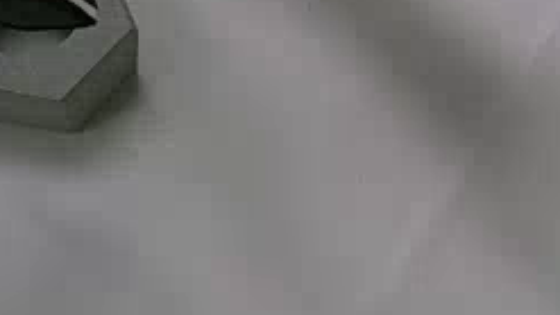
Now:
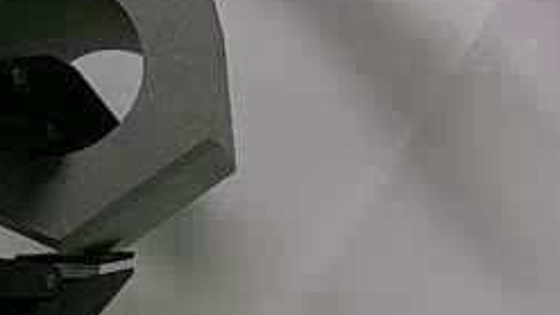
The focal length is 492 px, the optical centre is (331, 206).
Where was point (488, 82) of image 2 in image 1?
[548, 101]
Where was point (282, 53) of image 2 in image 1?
[347, 89]
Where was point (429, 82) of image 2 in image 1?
[488, 106]
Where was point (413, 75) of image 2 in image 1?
[472, 101]
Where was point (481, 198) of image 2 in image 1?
[536, 219]
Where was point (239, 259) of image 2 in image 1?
[308, 286]
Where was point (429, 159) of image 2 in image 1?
[486, 184]
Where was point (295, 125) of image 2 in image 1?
[359, 159]
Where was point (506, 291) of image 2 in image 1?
[557, 309]
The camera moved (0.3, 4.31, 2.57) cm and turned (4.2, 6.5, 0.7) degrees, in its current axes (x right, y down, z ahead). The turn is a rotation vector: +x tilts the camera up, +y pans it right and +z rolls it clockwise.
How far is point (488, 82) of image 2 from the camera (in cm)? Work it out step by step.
Match in image 1: (548, 101)
Lens distortion: small
Corrected for the turn = (548, 101) rotated by (-4.2, -6.5, -0.7) degrees = (481, 140)
Parallax in y = 140 − 82 = 58 px
Pixels from centre = 140 − 206 = -66 px
Depth = (focal length × move down − pixels from centre × move ahead) ÷ parallax = (492 × 4.31 − (-66) × 2.57) ÷ 58 = (2120.52 − (-169.62)) ÷ 58 = 2290.14 ÷ 58 = 39.5 cm
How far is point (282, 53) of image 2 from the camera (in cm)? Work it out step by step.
Match in image 1: (347, 89)
Lens distortion: small
Corrected for the turn = (347, 89) rotated by (-4.2, -6.5, -0.7) degrees = (290, 126)
Parallax in y = 126 − 53 = 73 px
Pixels from centre = 126 − 206 = -80 px
Depth = (focal length × move down − pixels from centre × move ahead) ÷ parallax = (492 × 4.31 − (-80) × 2.57) ÷ 73 = (2120.52 − (-205.6)) ÷ 73 = 2326.12 ÷ 73 = 31.9 cm
